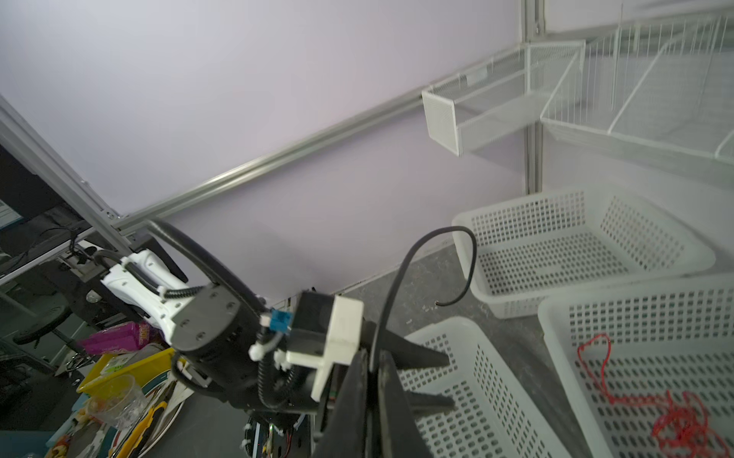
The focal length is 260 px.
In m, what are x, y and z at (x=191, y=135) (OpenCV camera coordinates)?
(-0.382, -0.169, 0.548)

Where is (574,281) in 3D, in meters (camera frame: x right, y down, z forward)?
(0.410, 0.118, 0.521)

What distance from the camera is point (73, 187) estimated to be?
20.64 inches

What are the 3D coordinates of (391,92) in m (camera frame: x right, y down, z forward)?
(0.047, -0.274, 0.592)

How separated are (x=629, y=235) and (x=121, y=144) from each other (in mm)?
1047

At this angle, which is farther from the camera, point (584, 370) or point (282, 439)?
point (282, 439)

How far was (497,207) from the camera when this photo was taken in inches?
24.73

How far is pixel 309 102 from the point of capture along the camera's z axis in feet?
1.858

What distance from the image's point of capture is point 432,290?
0.634 meters

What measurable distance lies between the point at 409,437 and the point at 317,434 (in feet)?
0.550

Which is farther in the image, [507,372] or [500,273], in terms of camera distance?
[500,273]

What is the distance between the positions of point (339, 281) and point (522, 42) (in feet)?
2.432

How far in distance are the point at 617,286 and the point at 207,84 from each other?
79.5 centimetres

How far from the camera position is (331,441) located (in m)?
0.059

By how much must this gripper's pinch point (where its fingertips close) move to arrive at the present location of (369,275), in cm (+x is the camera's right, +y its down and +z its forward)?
(-0.3, 11.2, 71.2)

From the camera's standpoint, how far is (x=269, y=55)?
0.516 meters

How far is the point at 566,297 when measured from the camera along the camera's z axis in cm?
40.4

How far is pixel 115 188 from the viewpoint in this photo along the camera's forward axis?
1.846 ft

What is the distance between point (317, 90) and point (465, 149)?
0.335 m

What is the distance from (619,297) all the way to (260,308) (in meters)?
0.496

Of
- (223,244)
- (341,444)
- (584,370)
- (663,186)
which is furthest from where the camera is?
(223,244)

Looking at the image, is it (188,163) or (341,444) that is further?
(188,163)

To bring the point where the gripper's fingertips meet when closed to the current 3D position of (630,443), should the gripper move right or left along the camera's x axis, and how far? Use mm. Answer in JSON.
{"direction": "right", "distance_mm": 336}

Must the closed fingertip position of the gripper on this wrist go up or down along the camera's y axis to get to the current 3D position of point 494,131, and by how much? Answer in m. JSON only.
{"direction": "up", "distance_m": 0.213}

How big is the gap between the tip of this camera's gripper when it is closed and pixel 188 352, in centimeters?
17.0

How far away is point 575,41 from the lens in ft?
1.593

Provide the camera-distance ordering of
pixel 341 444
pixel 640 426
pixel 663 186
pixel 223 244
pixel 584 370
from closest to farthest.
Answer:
pixel 341 444 → pixel 640 426 → pixel 584 370 → pixel 663 186 → pixel 223 244
